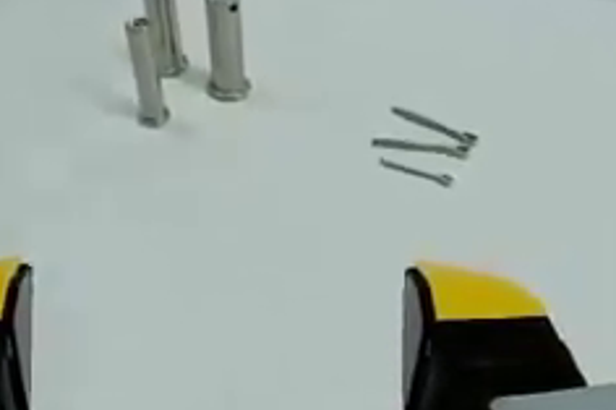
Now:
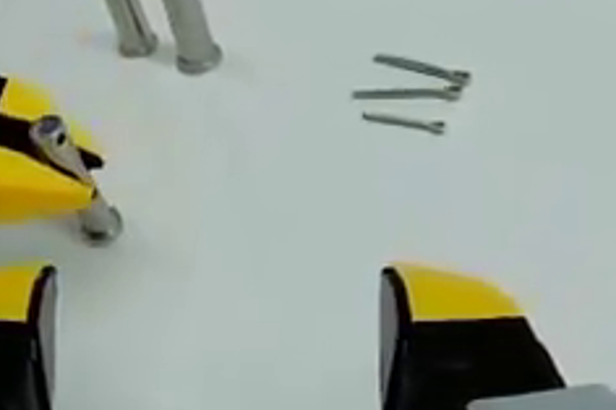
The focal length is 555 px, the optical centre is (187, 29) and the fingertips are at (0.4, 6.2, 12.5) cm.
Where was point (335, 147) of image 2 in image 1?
[351, 189]
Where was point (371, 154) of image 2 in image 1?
[384, 199]
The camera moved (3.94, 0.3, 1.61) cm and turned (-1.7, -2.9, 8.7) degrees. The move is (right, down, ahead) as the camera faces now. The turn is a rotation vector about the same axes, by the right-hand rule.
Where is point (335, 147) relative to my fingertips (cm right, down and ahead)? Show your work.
Same point in image 1: (351, 189)
Lens distortion: too large to triangulate
Estimated depth ≈ 23.5 cm
Right of the camera ≈ 6.5 cm
Down from the camera ≈ 5.2 cm
From the fingertips = (right, down, depth) - fingertips = (6.5, 5.2, 23.5) - (0.4, 6.2, 12.5) = (6.1, -1.0, 11.0) cm
Is that point where the fingertips would close? no
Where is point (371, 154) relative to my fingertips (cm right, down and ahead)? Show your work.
Same point in image 1: (384, 199)
Lens distortion: too large to triangulate
Estimated depth ≈ 22.5 cm
Right of the camera ≈ 7.9 cm
Down from the camera ≈ 5.4 cm
From the fingertips = (right, down, depth) - fingertips = (7.9, 5.4, 22.5) - (0.4, 6.2, 12.5) = (7.5, -0.8, 10.0) cm
Is that point where the fingertips would close? no
